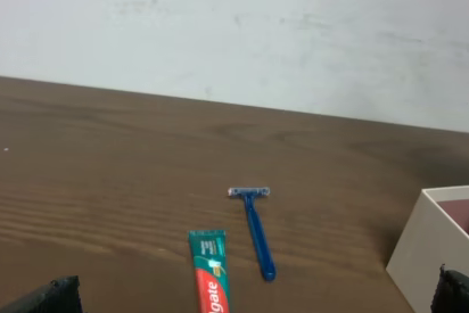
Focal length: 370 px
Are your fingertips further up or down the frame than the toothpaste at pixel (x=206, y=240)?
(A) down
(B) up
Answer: (A)
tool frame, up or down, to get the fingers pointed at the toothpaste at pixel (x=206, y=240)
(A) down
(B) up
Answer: (A)
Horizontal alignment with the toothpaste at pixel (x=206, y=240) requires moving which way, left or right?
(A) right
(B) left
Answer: (B)
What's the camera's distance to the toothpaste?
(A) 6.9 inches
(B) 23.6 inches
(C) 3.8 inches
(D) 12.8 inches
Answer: (D)
